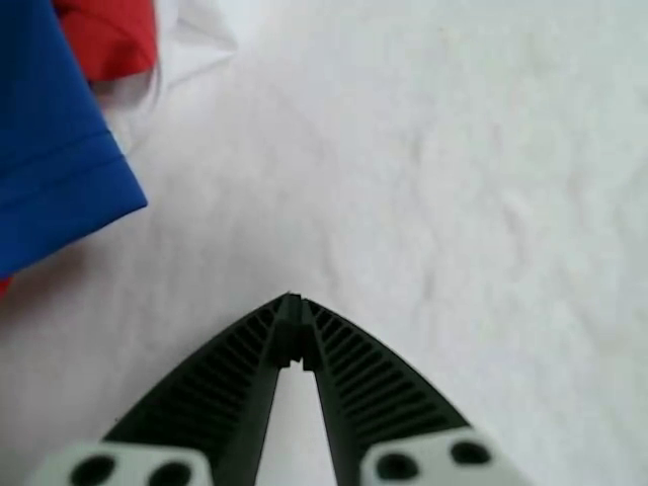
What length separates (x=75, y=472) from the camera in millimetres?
67

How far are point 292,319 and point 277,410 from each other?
0.040 meters

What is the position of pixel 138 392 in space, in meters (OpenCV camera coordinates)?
(-0.058, 0.046, 0.143)

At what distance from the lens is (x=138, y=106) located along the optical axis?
0.137 meters

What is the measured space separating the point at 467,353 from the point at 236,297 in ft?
0.240

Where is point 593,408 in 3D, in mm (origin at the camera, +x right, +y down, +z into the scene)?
(81, 50, 137)

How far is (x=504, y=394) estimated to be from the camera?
0.455 ft

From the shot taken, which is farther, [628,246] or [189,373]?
[628,246]

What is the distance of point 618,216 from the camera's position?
5.52 inches

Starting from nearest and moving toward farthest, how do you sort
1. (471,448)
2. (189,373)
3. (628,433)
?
(471,448), (189,373), (628,433)

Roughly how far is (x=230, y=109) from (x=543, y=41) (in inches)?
3.97

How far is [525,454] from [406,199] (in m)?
0.084

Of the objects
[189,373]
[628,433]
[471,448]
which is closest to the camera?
[471,448]

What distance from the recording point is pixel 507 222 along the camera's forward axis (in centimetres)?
14.1

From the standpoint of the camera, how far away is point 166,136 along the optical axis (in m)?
0.146

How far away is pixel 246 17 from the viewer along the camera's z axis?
14.4 cm

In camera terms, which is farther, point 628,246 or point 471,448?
point 628,246

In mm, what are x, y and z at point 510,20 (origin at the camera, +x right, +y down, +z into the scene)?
(59, -70, 145)

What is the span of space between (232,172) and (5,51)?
67 millimetres

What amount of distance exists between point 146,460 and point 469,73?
13.5cm

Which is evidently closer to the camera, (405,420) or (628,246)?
(405,420)

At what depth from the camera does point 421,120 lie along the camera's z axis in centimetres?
14.4

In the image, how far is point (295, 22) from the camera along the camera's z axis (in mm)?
147
